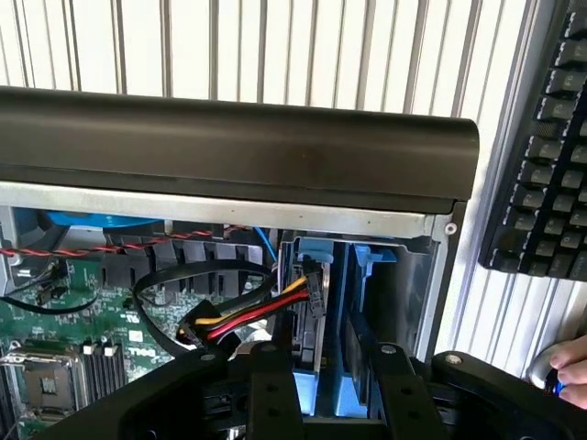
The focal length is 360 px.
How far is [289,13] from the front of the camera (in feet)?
0.919

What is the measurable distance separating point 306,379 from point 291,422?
125 millimetres

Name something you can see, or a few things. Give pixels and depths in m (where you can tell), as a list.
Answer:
- black keyboard (541, 156): 0.267 m
- disk (348, 368)

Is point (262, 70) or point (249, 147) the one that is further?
point (262, 70)

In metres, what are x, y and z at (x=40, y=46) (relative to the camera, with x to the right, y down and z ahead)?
(-0.209, -0.147, 0.296)

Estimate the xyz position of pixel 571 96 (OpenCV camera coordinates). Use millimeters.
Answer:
(203, -93, 260)

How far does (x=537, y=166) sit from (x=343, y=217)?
208 mm

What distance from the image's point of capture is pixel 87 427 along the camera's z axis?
0.232ft

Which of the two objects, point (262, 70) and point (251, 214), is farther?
point (262, 70)

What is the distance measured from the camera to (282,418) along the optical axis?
0.240 feet

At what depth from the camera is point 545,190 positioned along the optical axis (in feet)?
0.901

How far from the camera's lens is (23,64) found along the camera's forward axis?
11.81 inches

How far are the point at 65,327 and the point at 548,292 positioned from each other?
47.0cm

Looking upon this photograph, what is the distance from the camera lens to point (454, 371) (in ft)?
0.320

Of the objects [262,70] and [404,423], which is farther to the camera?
[262,70]

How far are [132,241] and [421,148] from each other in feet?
0.597

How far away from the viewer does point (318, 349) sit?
191mm

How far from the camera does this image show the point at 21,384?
1.221ft
